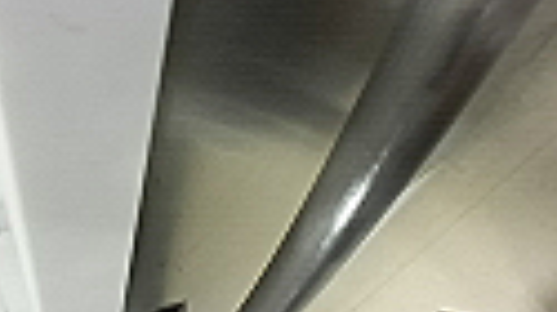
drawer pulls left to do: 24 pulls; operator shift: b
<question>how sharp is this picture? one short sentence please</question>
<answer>it's pretty blurry and low-res, with little fine detail.</answer>
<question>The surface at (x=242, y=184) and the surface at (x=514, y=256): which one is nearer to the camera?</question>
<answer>the surface at (x=242, y=184)</answer>
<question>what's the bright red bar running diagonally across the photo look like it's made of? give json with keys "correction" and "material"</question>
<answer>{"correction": "the bar is silvery grey, not bright red", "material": "looks like shiny metal"}</answer>
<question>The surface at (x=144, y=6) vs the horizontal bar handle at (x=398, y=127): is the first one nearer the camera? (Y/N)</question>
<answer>Y</answer>
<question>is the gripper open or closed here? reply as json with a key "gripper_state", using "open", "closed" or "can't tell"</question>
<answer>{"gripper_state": "can't tell"}</answer>
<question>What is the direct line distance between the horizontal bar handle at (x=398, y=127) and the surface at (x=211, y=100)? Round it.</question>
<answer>6cm</answer>
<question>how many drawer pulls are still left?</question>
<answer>24 pulls</answer>
